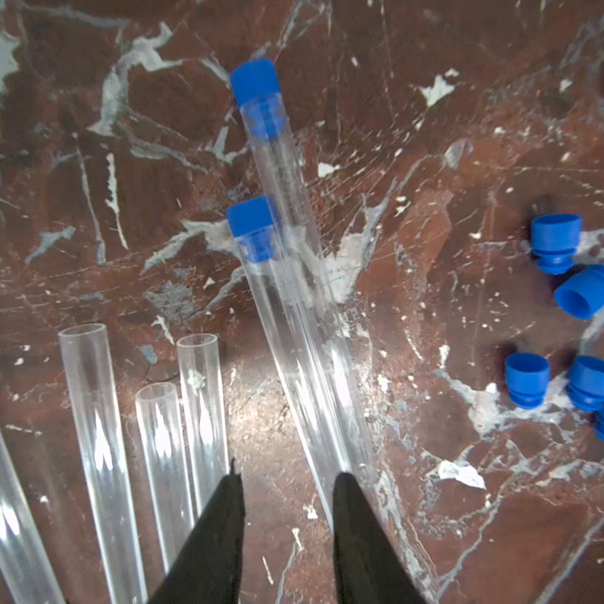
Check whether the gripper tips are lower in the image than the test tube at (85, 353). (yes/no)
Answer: Yes.
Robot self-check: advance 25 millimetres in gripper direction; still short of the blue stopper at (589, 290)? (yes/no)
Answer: Yes.
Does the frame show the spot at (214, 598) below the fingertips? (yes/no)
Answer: Yes.
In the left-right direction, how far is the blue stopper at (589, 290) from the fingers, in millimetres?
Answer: 120 millimetres right.
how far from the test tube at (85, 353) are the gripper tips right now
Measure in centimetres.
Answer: 9.4 centimetres.
